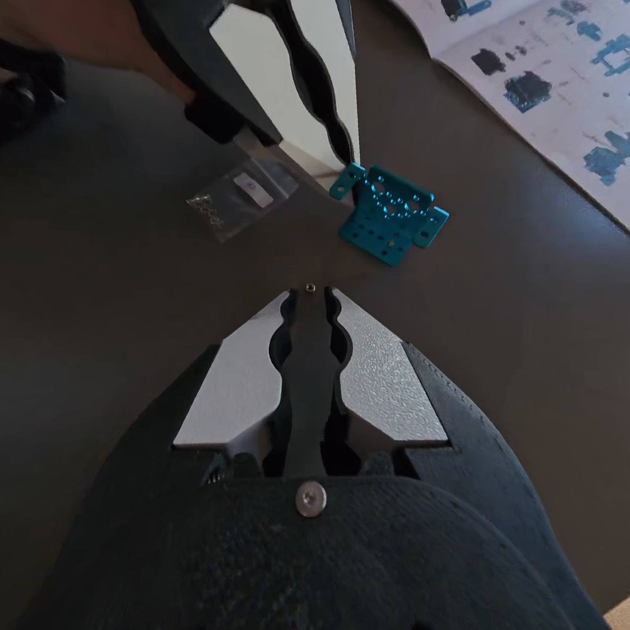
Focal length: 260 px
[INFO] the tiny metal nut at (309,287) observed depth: 16.1 centimeters
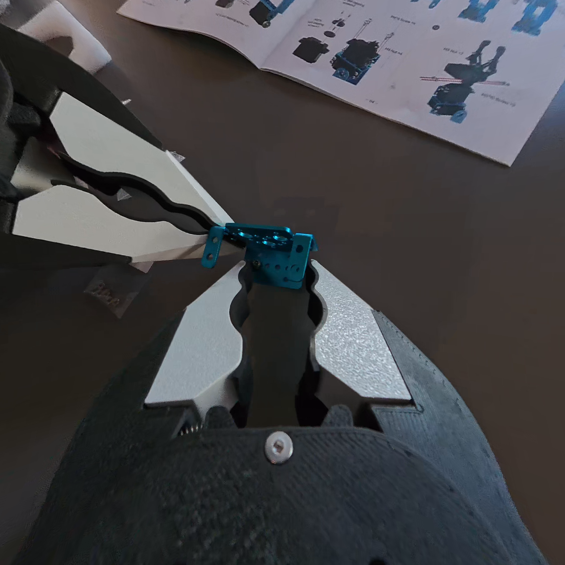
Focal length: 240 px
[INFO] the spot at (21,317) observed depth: 17.9 centimeters
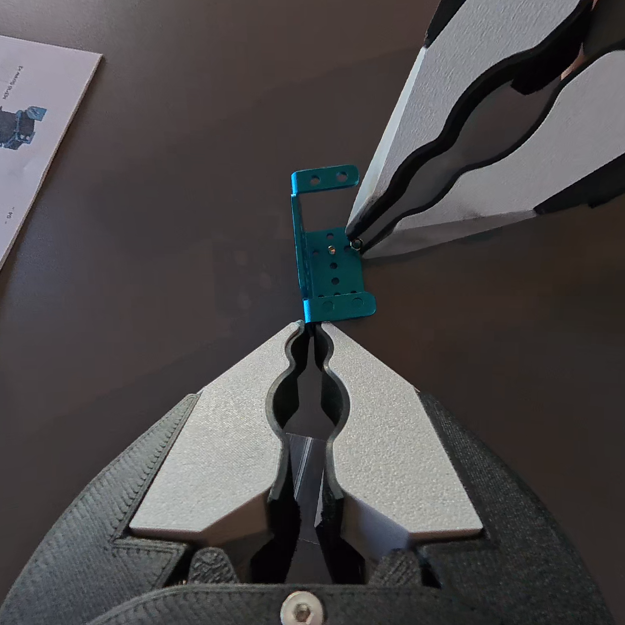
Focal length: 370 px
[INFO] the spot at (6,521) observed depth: 15.3 centimeters
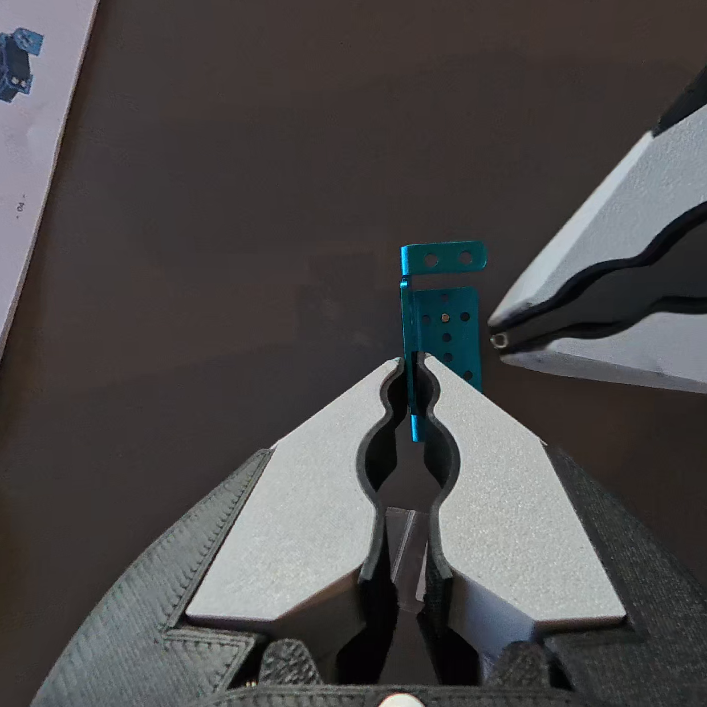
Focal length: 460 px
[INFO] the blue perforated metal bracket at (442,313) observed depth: 16.3 centimeters
